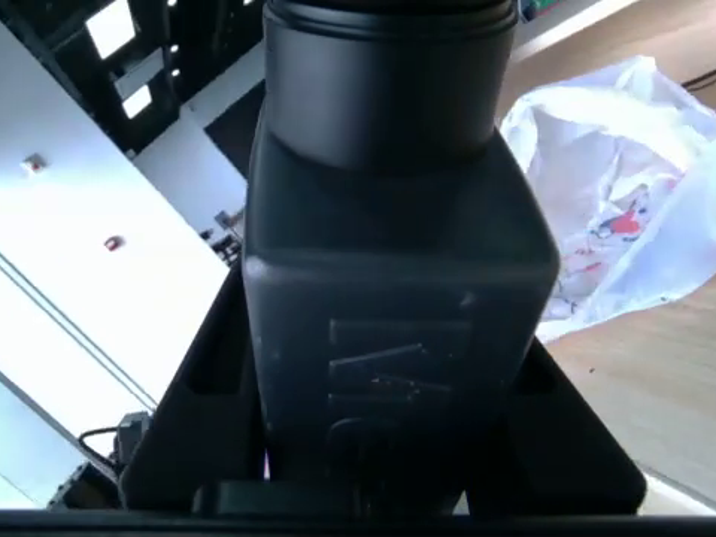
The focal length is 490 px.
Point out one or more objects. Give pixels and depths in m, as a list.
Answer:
- black bottle [396, 284]: 0.056 m
- white plastic shopping bag [633, 194]: 0.534 m

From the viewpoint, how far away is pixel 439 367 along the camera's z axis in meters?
0.065

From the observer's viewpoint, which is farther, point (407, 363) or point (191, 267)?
point (191, 267)

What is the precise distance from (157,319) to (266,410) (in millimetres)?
3414

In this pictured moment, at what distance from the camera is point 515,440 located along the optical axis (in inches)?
2.94

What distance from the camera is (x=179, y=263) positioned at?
10.606ft

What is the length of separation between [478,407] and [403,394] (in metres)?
0.011

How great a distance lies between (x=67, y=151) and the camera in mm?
2930

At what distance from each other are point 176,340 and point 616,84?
10.489 ft

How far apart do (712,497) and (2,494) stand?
8.096ft

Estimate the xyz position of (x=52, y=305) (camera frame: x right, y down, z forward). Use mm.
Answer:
(-1919, 232, 2935)

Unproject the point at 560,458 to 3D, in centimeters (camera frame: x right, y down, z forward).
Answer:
(2.9, 2.7, 7.3)

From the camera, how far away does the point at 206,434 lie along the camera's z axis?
0.071m

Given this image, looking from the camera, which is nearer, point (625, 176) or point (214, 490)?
point (214, 490)

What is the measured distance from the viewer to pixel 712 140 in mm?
430

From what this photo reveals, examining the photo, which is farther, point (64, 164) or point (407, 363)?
point (64, 164)

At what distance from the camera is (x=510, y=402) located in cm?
8.2

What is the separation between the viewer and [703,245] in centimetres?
38.6
